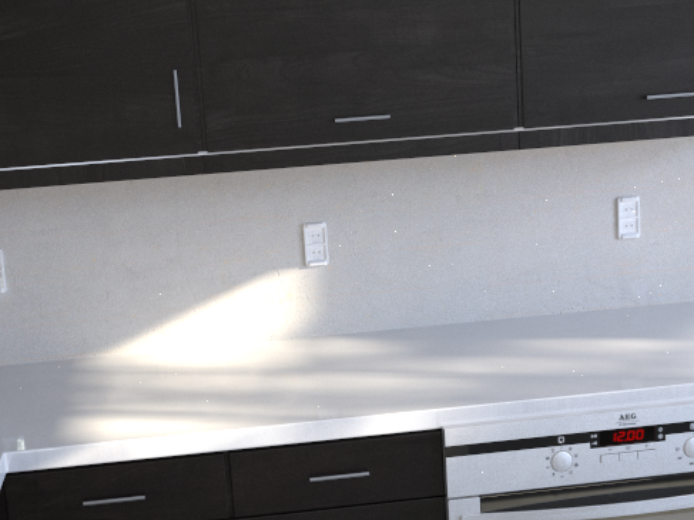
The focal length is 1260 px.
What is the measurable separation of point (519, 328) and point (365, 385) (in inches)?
22.5

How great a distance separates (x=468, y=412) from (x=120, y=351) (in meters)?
1.00

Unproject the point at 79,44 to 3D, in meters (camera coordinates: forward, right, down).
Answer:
(2.72, -0.58, -0.46)

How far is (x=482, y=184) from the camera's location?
3.24 meters

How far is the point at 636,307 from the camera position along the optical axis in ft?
11.0

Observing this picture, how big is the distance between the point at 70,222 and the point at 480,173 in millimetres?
1041

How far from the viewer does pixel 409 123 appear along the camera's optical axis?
2849mm

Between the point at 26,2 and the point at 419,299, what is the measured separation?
4.07 feet

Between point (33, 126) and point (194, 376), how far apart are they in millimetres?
689

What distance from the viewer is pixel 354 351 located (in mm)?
3099

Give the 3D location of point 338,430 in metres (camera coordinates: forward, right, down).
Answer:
(2.61, -0.02, 0.35)

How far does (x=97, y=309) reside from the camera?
317 centimetres

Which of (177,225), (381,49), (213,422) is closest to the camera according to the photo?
(213,422)

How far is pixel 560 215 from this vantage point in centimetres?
329

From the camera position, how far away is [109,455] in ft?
8.37

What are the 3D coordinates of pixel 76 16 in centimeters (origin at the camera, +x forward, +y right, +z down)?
(271, -58, -52)

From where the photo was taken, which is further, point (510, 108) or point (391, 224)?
point (391, 224)

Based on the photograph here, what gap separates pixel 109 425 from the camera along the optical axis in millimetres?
2648

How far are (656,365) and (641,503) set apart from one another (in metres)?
0.33

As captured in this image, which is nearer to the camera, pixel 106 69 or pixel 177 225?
pixel 106 69

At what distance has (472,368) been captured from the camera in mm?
2897

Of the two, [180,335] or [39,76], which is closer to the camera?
[39,76]

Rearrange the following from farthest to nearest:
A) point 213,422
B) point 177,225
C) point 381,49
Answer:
point 177,225 → point 381,49 → point 213,422
